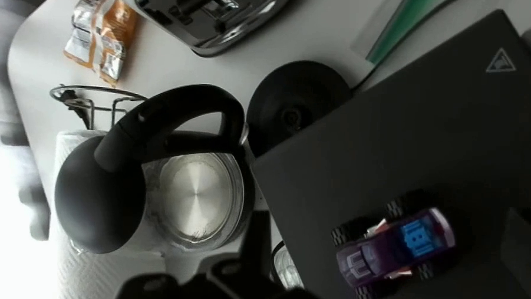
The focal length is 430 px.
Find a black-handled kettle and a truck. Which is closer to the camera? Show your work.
Black-handled kettle: at (195, 192), depth ≈ 55.6 cm
Truck: at (393, 247), depth ≈ 23.8 cm
Compare the depths: 23.8 < 55.6
Answer: truck
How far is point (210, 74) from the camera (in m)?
0.582
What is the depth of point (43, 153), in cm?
70.6
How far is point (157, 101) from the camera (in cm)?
41.1
